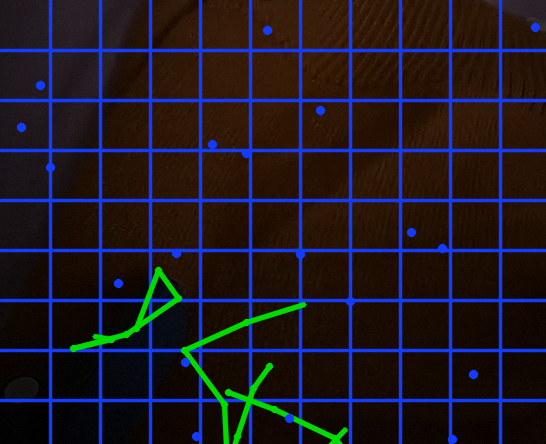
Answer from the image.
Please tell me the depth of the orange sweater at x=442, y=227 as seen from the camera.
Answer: About 4.8 in
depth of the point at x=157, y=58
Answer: About 5.6 in
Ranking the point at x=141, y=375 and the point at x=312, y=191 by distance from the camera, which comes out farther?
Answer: The point at x=312, y=191
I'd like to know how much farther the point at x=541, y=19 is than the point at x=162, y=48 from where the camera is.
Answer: About 2.2 in
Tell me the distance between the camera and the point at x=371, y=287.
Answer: About 4.6 in
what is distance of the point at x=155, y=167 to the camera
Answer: About 5.0 in
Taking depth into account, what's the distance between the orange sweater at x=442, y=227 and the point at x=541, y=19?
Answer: About 5.7 in
